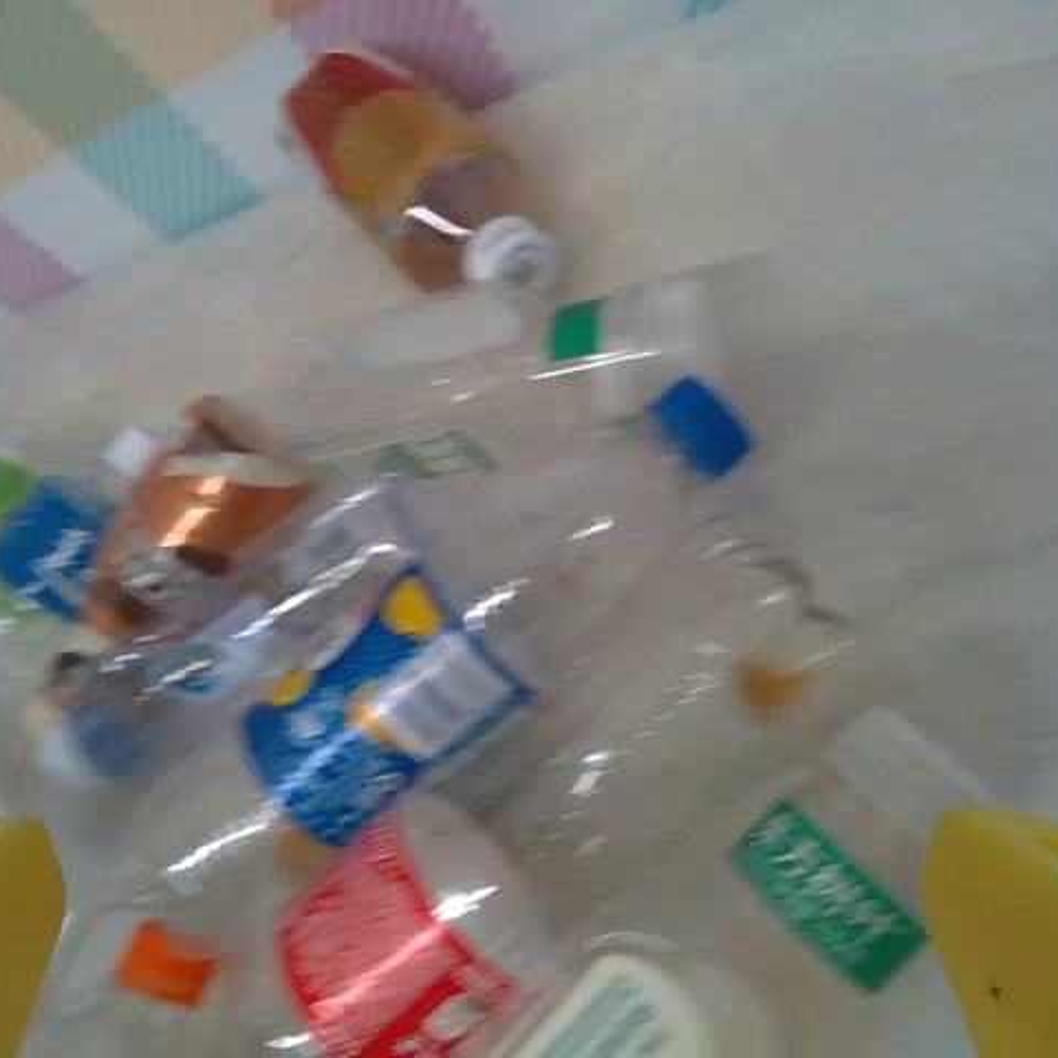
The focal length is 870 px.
If the green label located at x=838, y=893 were pushed directly away from the red label located at x=386, y=951, would it move to the left or right in the image?
=> right
Ranking the objects by how close they appear to the image's bottom edge, closest first, does the red label located at x=386, y=951 rank above the blue label located at x=378, y=695?
=> yes
From the camera's view, is it untrue that the green label located at x=838, y=893 is not to the right of the red label located at x=386, y=951?
=> yes
